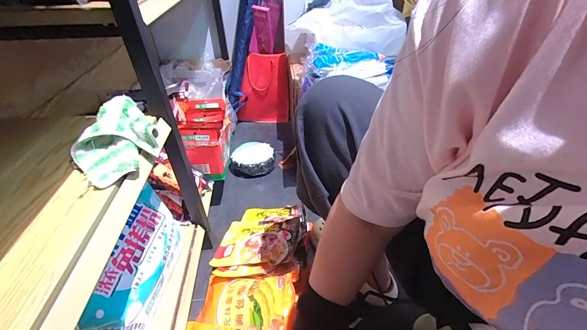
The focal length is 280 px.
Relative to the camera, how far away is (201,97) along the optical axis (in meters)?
1.039

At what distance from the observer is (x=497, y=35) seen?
0.157 metres

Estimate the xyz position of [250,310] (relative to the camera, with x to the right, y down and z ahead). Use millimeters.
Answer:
(-88, 297, 576)

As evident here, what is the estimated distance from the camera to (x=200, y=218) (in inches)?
29.51

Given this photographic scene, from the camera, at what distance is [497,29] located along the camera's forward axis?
157 mm

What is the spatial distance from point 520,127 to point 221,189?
0.945 metres

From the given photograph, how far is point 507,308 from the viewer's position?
184 mm

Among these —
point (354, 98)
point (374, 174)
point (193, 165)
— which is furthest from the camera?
point (193, 165)

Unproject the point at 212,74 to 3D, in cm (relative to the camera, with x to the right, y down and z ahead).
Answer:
(-36.9, -41.1, 128.4)

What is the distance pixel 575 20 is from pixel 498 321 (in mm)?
185

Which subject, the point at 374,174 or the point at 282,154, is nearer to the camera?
the point at 374,174

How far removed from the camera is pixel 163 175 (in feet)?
2.395

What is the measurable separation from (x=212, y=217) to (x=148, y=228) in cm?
37.8

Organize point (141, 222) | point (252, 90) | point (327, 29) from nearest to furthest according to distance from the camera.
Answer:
1. point (141, 222)
2. point (327, 29)
3. point (252, 90)

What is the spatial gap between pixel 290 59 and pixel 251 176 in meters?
0.575

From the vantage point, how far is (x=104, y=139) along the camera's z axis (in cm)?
41.8

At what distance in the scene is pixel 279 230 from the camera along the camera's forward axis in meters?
0.782

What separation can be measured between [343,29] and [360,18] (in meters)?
0.068

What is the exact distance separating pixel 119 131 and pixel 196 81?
38.66 inches

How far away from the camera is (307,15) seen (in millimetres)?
1140

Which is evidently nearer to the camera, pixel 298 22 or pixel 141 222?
pixel 141 222

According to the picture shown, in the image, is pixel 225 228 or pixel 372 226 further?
pixel 225 228

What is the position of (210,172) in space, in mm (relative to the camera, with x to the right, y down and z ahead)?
(-254, 22, 866)
